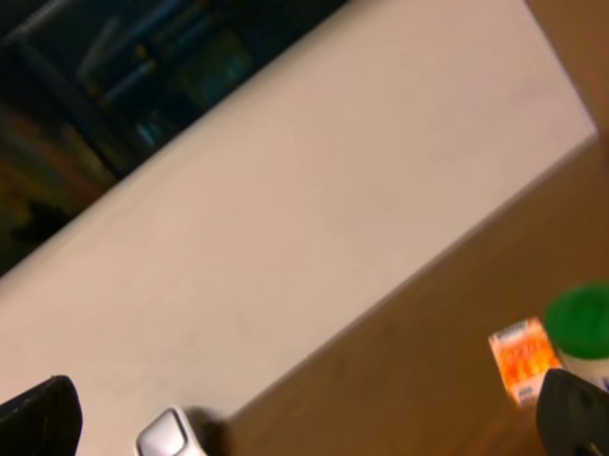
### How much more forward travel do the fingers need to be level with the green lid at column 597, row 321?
Looks like 210 mm.

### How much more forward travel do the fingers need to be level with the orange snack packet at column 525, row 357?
Looks like 266 mm.

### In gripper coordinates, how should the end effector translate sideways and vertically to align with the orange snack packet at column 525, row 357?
Move the gripper 203 mm to the right and 191 mm down.

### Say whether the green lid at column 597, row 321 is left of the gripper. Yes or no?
No.

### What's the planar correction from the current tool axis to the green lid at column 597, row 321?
The alignment correction needed for the green lid at column 597, row 321 in the tool frame is 216 mm to the right and 114 mm down.

